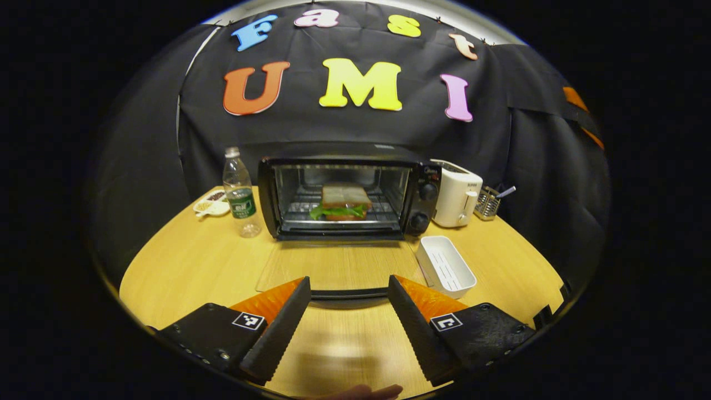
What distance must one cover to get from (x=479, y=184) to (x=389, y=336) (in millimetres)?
399

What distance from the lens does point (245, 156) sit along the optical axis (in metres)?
0.60

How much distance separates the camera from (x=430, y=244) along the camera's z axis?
0.33m

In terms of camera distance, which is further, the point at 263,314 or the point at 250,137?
the point at 250,137

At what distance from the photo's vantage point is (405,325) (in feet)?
0.28

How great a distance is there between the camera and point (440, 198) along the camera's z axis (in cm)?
38.9

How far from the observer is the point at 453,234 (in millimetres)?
388

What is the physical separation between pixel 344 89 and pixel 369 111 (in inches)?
5.64

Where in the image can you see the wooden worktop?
(184,267)

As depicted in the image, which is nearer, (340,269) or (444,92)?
(340,269)

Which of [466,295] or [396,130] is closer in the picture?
[466,295]

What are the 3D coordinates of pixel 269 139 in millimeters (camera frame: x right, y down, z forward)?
(-320, -278, 587)

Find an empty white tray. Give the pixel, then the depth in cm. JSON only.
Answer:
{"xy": [445, 265], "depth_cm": 28.2}

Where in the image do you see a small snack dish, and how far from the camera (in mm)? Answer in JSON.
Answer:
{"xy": [212, 203], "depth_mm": 415}

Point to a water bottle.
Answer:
(240,192)

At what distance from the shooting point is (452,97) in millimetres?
555

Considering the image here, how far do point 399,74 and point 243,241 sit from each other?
0.85 metres

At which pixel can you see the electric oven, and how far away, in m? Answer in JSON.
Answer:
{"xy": [345, 196], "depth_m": 0.346}

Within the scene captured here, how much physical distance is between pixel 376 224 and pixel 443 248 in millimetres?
149

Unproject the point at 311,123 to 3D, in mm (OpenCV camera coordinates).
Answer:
(-155, -335, 583)

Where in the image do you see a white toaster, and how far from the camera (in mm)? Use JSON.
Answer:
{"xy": [456, 194], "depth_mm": 358}

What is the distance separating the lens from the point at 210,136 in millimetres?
530

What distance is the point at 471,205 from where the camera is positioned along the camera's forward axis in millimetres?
363
